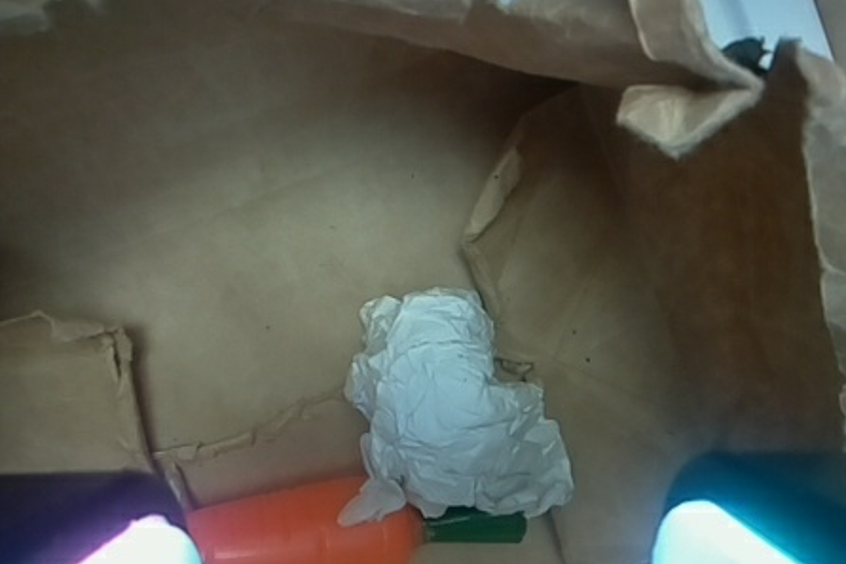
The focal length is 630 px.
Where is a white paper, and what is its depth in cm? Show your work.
Pixel: (459, 437)
Edge pixels: (447, 289), (456, 503)
Span in pixels = √((456 − 447)² + (503 − 289)²) = 214 px
Physical span ≈ 4.9 cm
Depth = focal length × physical span / span in pixels = 630 × 4.9 / 214 = 14.4 cm
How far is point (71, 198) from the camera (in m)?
0.160
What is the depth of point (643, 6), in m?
0.065
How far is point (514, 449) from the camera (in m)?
0.148
